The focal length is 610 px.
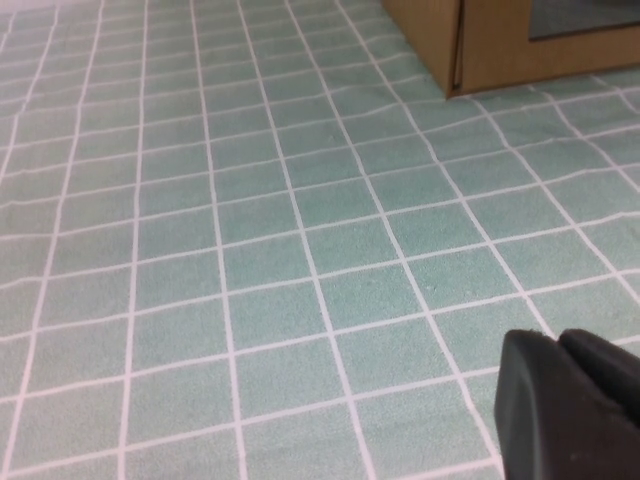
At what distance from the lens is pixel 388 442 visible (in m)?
0.247

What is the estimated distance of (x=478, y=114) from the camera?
1.407 feet

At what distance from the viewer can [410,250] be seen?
331 millimetres

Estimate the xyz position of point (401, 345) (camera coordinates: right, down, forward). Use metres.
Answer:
(0.037, 0.046, 0.283)

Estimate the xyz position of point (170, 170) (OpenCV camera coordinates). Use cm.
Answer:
(-10.3, -5.2, 41.5)

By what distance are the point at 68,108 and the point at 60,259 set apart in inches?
7.68

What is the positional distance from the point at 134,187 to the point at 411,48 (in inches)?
10.47

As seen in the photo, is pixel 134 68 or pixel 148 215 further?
pixel 134 68

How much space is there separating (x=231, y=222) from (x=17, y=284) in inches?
4.83

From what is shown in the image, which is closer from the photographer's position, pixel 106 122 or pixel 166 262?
pixel 166 262

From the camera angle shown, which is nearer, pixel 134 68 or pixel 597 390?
pixel 597 390

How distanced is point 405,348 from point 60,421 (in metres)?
0.157

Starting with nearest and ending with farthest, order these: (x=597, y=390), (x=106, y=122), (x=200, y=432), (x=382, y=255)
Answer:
(x=597, y=390) → (x=200, y=432) → (x=382, y=255) → (x=106, y=122)

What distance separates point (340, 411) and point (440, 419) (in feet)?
0.137

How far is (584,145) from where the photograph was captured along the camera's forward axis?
0.389 meters

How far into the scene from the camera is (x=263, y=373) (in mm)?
279

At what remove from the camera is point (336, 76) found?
0.497 meters

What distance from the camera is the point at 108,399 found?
0.276m

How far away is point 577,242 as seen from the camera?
0.324 metres

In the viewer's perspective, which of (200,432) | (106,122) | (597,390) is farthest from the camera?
(106,122)

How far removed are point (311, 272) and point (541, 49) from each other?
0.800 ft

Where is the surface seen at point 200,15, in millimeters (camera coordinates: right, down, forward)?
(-124, -237, 629)

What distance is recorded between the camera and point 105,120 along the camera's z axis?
47.8 cm
